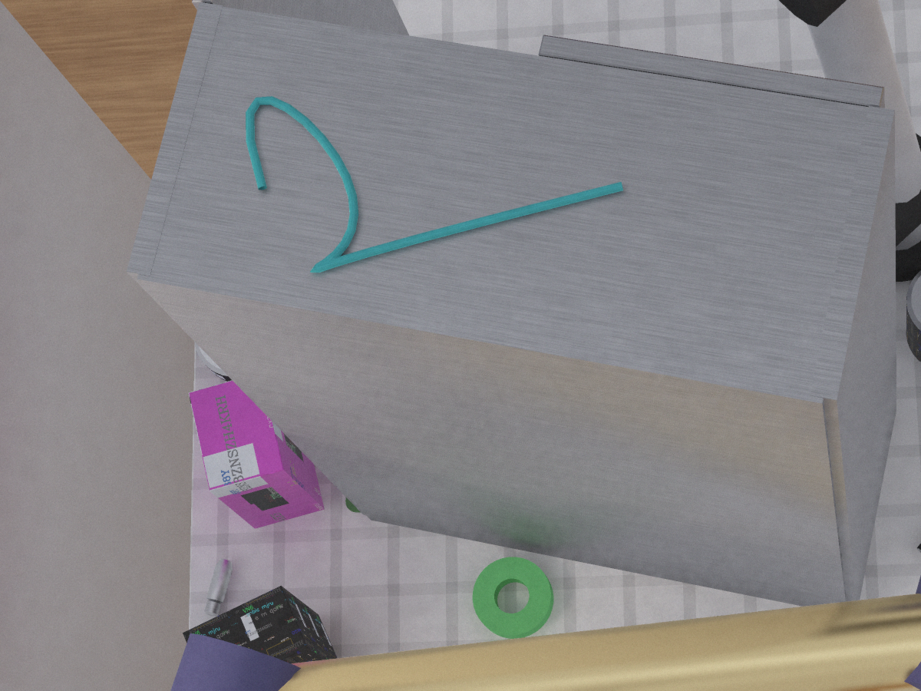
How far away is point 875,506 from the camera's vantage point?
7.314ft

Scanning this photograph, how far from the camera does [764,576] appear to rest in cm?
215.8

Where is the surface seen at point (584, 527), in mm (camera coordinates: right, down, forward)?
(104, 153, 2128)

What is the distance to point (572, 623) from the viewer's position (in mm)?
2292

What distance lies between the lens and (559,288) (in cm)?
158.1

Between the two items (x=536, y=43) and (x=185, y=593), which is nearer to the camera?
(x=536, y=43)

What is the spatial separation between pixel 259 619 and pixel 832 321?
2.610ft

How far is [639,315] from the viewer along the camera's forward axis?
1.568m

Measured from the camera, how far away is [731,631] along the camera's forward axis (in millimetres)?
1917

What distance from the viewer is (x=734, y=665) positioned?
1.904 meters

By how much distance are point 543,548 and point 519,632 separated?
0.078 meters

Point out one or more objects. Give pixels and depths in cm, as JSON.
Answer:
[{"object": "box", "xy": [252, 458], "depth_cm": 221.1}]

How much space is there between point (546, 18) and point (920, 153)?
45.1 cm

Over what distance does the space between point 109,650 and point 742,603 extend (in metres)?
0.807

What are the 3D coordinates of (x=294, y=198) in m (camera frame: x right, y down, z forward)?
(-0.107, -0.095, 1.627)

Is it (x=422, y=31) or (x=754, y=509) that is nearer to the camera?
(x=754, y=509)

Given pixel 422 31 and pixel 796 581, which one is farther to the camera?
pixel 422 31

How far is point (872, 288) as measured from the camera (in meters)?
1.669
